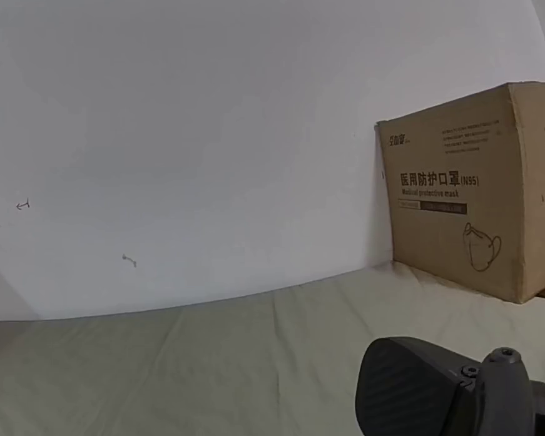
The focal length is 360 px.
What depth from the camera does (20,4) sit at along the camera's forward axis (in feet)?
2.79

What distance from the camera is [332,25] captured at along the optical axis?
1.18 m

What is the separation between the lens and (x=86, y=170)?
0.99 m

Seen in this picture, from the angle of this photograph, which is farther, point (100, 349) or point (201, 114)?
point (201, 114)

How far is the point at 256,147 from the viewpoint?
1.14m

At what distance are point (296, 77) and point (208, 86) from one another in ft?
1.01

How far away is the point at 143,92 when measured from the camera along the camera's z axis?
1.02m

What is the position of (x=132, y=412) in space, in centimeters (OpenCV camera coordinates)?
(-21.9, 35.3, 53.7)

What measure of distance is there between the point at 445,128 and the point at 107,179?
1017mm

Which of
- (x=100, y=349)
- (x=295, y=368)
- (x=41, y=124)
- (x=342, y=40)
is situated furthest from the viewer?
(x=342, y=40)

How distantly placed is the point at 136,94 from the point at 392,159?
898 millimetres

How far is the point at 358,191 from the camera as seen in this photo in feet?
4.13

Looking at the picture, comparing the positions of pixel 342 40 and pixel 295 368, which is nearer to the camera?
pixel 295 368

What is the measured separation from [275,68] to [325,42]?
22.3 cm

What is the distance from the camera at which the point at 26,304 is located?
96.9 centimetres

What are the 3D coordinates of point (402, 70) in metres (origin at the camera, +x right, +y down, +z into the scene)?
(0.536, -0.537, 1.271)

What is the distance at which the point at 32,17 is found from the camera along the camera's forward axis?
0.87 m

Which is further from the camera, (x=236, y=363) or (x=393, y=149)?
(x=393, y=149)

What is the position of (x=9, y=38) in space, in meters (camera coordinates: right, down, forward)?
(-0.867, -0.611, 0.855)

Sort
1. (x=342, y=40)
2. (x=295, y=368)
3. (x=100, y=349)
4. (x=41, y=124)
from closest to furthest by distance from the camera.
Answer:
(x=295, y=368), (x=100, y=349), (x=41, y=124), (x=342, y=40)

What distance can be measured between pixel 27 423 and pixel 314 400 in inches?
19.50

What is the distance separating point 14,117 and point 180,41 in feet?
2.03

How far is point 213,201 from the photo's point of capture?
1.11 meters
